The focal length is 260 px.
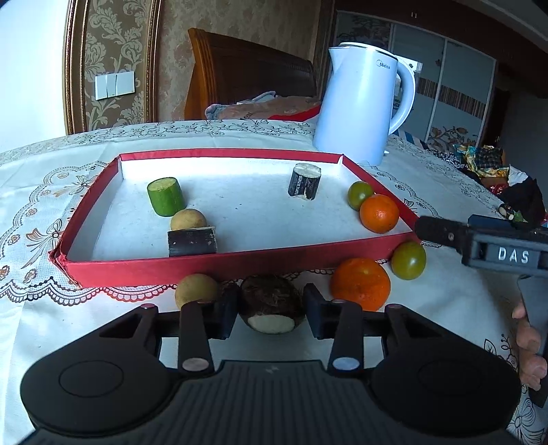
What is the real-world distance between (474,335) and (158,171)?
0.385 meters

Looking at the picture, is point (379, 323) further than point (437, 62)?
No

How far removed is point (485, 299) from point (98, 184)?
0.421 meters

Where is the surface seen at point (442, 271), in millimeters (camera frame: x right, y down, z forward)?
(178, 46, 222)

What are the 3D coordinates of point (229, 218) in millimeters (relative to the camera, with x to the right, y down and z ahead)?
(-41, -9, 249)

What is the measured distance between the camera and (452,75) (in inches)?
91.43

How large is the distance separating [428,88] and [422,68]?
0.956ft

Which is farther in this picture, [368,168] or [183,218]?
[368,168]

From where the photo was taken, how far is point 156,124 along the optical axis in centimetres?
53.0

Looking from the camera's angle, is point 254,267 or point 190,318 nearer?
point 190,318

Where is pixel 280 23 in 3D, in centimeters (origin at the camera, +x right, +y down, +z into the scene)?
(7.4, -164.7, 158.4)

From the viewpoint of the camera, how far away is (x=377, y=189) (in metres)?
0.299

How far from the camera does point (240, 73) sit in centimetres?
127.4

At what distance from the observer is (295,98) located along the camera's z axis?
1.687 metres

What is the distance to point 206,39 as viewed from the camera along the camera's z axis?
976 millimetres

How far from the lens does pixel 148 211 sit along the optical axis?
24.0cm

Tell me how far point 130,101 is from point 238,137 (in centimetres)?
66.0

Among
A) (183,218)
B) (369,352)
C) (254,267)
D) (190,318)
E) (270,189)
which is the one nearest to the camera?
(190,318)

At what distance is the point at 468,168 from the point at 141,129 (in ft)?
4.966

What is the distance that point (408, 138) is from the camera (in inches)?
71.37

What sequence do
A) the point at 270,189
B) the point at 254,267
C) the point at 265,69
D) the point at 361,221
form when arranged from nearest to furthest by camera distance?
the point at 254,267, the point at 361,221, the point at 270,189, the point at 265,69

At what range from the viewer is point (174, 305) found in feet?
0.521

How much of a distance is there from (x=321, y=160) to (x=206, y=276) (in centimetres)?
26.5
